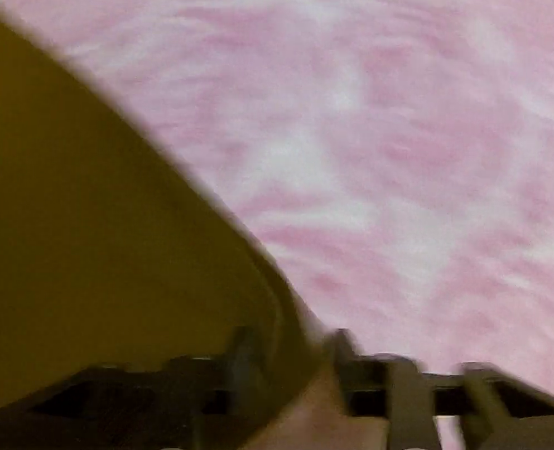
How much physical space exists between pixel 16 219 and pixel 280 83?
0.111 m

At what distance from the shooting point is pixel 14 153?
14.1 centimetres

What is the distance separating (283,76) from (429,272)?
87 millimetres

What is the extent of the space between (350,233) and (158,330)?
7.1cm

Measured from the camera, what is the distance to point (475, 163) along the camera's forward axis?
0.474 ft

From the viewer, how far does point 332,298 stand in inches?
5.10

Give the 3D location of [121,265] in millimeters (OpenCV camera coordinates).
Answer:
(-53, 13, 136)

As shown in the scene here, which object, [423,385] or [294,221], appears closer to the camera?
[423,385]

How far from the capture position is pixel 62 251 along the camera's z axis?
136 mm

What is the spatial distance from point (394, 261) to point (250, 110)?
0.235ft

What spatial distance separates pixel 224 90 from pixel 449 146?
0.278 ft

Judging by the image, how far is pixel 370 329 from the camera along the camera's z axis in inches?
5.01

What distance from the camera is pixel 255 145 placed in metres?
0.141

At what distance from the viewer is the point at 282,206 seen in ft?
0.446

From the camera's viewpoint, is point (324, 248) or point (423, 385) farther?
point (324, 248)

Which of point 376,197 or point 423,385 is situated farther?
point 376,197

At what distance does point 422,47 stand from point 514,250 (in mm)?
90

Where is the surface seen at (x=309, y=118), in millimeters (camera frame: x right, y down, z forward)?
(11, -37, 144)

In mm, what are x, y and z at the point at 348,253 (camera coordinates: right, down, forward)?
(23, 9, 133)

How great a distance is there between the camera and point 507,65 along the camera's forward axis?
0.158 meters

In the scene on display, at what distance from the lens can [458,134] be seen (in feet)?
0.482
